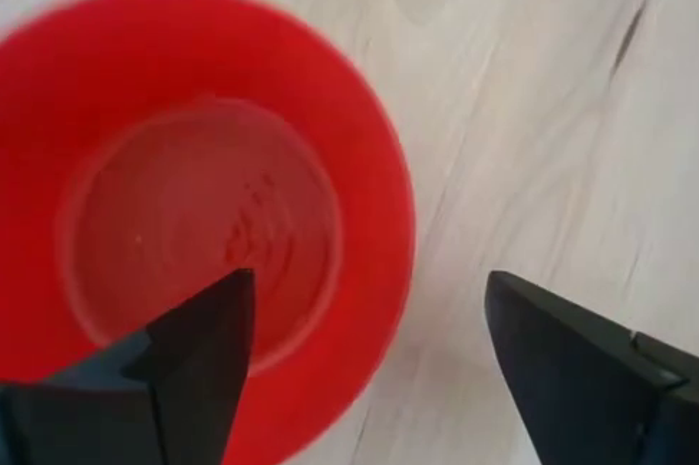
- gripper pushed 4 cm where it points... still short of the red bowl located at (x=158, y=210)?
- Yep
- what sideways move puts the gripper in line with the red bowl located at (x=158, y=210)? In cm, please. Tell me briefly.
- Maybe 7.5 cm left.
